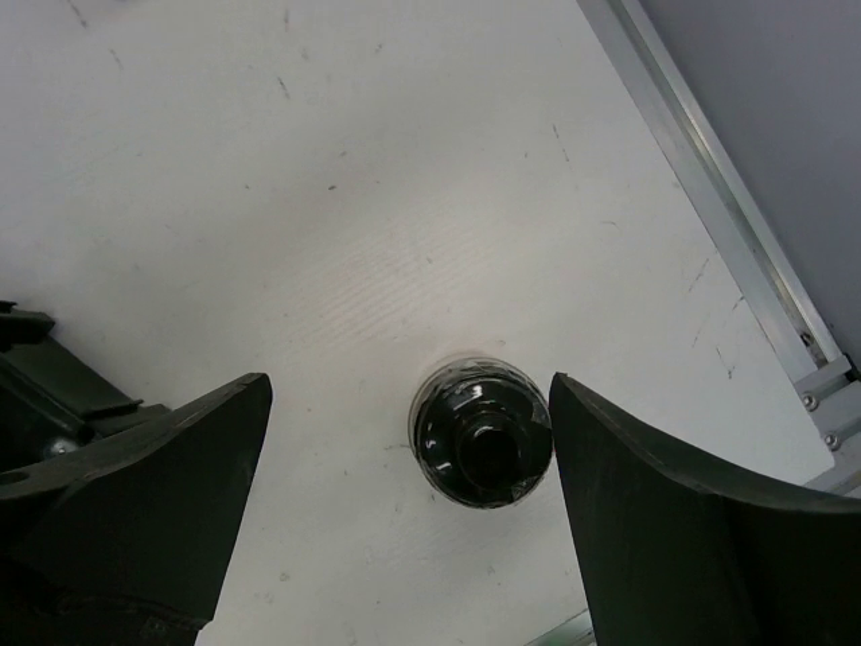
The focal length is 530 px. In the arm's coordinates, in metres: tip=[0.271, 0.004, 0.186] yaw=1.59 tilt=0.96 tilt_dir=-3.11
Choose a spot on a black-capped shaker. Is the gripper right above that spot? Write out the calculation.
Black-capped shaker: pixel (480, 431)
Spot straight below the gripper: (423, 377)
Error right in the picture ~ 0.024 m
Error up in the picture ~ -0.015 m
Picture right, in the arm's axes = (cos(yaw), sin(yaw)) = (cos(1.59), sin(1.59)) = (-0.019, 1.000)
Picture up, in the arm's axes = (-sin(yaw), cos(yaw)) = (-1.000, -0.019)
Move = error right * picture right + error up * picture up = 0.024 * (-0.019, 1.000) + (-0.015) * (-1.000, -0.019) = (0.015, 0.024) m
Goal = tip + move = (0.271, 0.004) + (0.015, 0.024) = (0.286, 0.028) m
Length of the move = sqrt(0.015**2 + 0.024**2) = 0.028 m
Lined up (within 0.02 m)? 0.028 >= 0.02, so no
